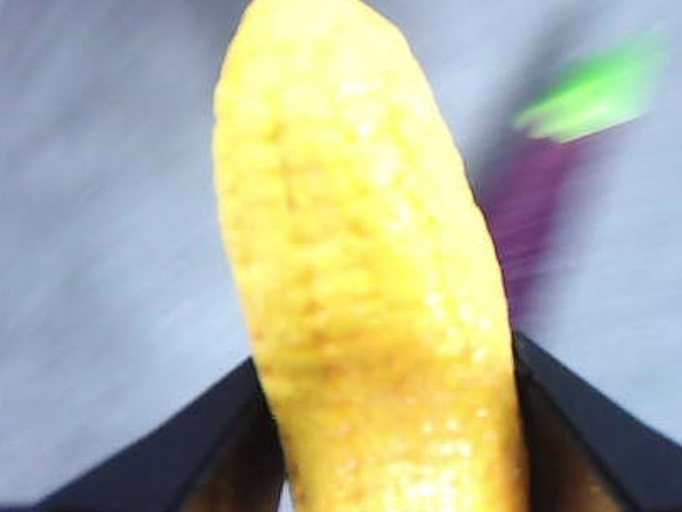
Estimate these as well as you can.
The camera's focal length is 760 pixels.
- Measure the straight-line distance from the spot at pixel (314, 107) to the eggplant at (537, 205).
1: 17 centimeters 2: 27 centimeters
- 1
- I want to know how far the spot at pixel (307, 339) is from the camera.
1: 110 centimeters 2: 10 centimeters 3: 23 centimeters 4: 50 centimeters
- 2
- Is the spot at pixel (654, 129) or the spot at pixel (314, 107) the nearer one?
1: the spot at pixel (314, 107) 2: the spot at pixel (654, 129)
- 1
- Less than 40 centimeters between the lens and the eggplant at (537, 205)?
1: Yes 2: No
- 1
